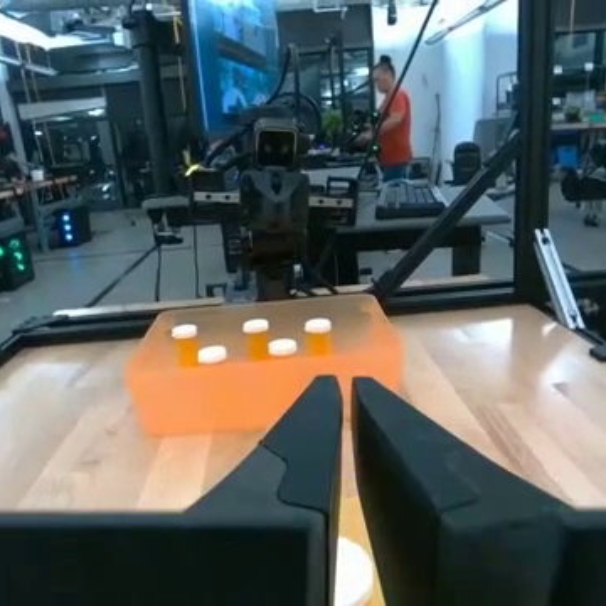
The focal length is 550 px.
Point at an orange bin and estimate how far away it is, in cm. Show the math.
Position in the image: (231, 396)
Opposite edges: (126, 378), (401, 353)
Apparent span = √((401 − 126)² + (378 − 353)²) = 276 px
True span ≈ 24.1 cm
Distance from the camera = focal length × true span / apparent span = 550 × 24.1 / 276 = 48.0 cm
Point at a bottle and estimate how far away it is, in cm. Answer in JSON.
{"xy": [186, 334], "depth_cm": 58.0}
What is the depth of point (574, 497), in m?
0.368
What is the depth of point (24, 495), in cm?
42.3
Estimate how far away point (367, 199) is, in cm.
132.7
